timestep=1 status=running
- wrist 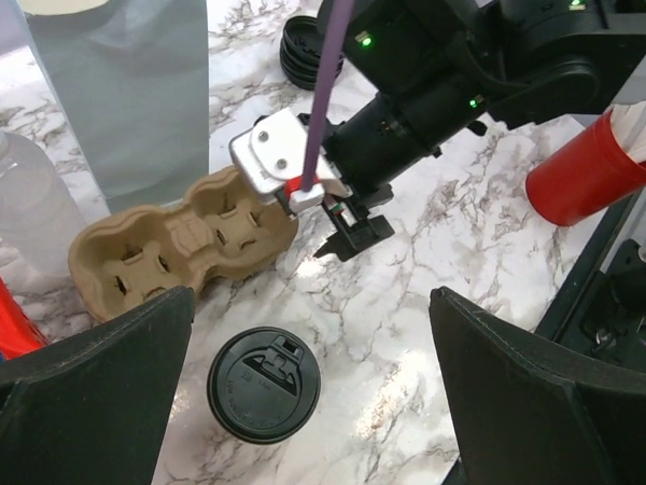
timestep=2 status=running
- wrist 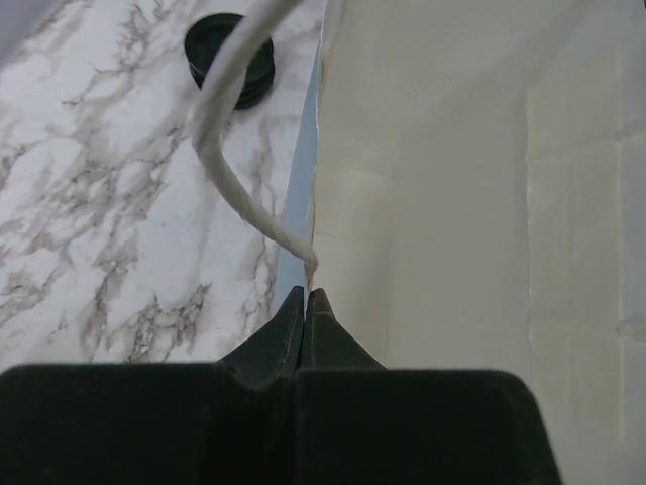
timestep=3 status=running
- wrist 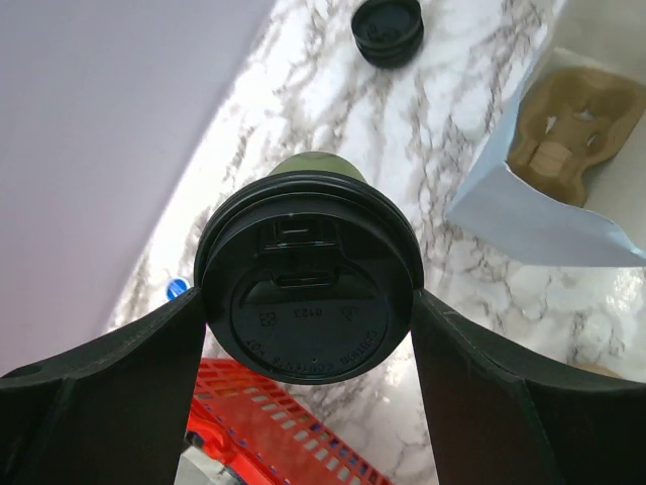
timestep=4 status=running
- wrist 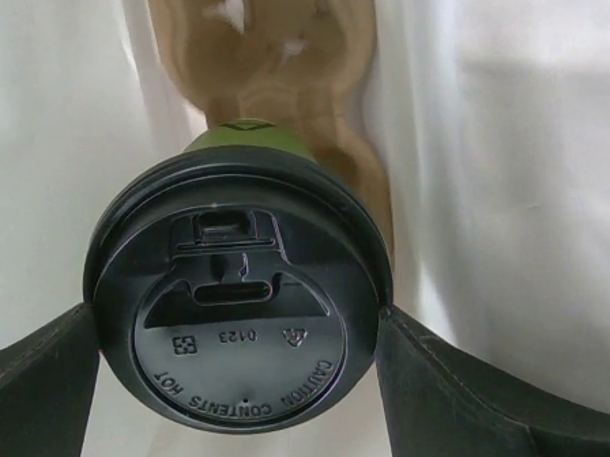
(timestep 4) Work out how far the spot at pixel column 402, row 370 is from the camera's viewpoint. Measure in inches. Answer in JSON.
{"value_in": 4.6}
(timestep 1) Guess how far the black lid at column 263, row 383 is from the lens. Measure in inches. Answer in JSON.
{"value_in": 13.0}
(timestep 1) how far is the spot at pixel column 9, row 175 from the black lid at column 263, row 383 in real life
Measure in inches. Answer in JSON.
{"value_in": 9.2}
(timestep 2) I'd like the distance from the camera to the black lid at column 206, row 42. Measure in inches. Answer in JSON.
{"value_in": 16.7}
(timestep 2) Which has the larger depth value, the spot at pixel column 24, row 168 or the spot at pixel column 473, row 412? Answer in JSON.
{"value": "spot at pixel column 24, row 168"}
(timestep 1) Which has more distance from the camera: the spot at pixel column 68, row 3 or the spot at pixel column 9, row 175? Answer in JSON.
{"value": "spot at pixel column 9, row 175"}
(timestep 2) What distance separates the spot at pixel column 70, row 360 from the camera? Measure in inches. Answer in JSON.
{"value_in": 15.5}
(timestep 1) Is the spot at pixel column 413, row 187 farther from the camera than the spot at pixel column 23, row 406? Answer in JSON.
{"value": true}
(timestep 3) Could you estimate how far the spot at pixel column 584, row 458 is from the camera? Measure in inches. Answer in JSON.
{"value_in": 2.1}
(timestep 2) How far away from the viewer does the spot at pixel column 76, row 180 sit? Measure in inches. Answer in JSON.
{"value_in": 16.8}
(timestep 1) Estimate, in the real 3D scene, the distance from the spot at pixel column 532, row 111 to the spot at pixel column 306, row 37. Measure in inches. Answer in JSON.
{"value_in": 17.0}
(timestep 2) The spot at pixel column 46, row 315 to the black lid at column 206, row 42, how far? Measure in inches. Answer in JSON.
{"value_in": 13.0}
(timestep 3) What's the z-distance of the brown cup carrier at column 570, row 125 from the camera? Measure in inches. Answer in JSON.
{"value_in": 17.6}
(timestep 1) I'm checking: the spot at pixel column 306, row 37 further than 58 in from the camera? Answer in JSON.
{"value": false}
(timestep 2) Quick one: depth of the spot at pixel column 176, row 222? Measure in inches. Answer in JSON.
{"value_in": 16.9}
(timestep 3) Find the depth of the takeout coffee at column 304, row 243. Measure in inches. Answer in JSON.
{"value_in": 5.2}
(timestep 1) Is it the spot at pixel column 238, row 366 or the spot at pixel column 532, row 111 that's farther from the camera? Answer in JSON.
{"value": "spot at pixel column 238, row 366"}
